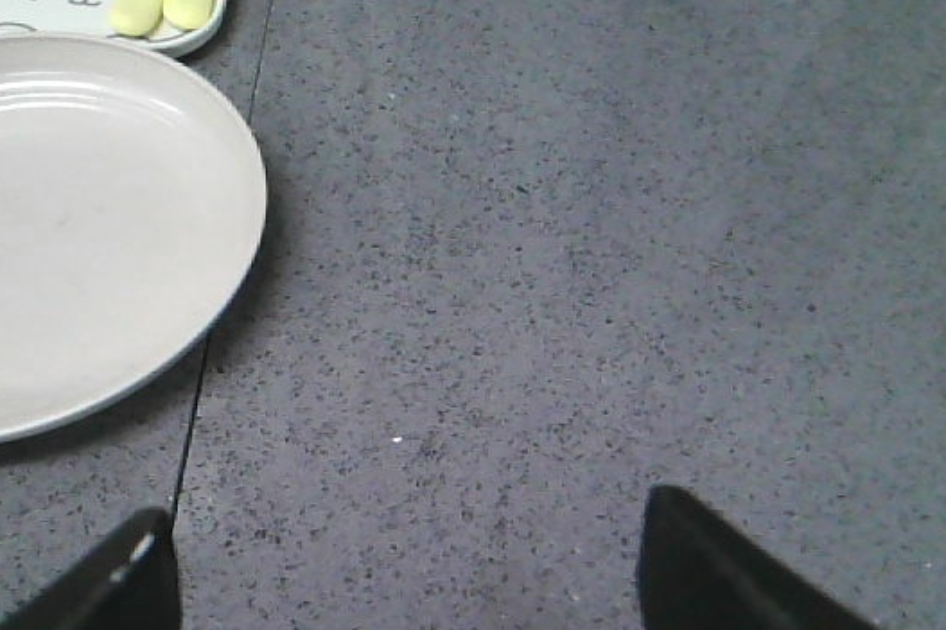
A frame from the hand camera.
Operator: In which direction and by how much should the end effector translate sideways to align with the off-white plate at (51, 198)? Answer in m.
Robot: 0.149 meters left
Operator: find the forward offset of the off-white plate at (51, 198) from the fingertips along the gripper's axis
Answer in m.
Robot: approx. 0.262 meters
